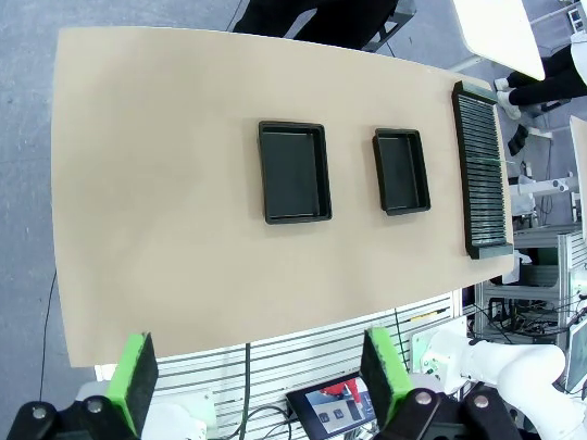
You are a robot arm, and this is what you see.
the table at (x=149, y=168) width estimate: 59.0 cm
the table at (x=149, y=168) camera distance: 64.4 cm
